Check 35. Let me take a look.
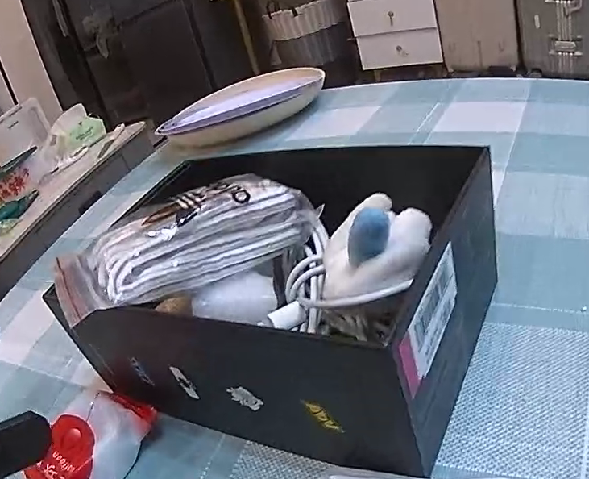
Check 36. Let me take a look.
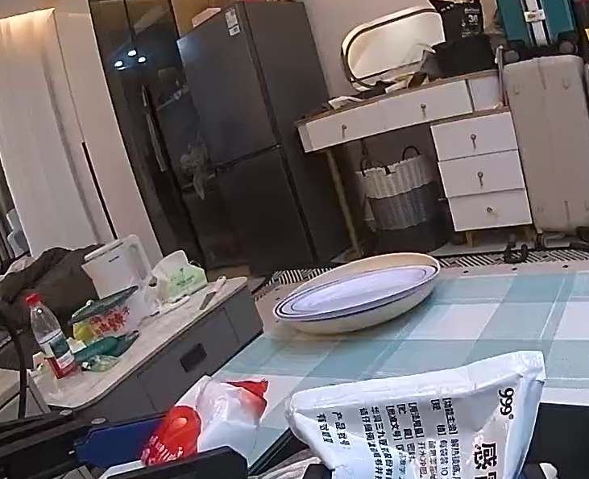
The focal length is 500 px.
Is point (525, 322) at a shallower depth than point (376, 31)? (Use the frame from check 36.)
Yep
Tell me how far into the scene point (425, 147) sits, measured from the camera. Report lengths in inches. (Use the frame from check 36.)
96.2 inches
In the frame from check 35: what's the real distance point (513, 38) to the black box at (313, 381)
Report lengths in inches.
74.6 inches
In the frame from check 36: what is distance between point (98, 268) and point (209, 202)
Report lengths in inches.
61.2 inches
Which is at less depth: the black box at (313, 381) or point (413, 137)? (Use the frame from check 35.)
The black box at (313, 381)
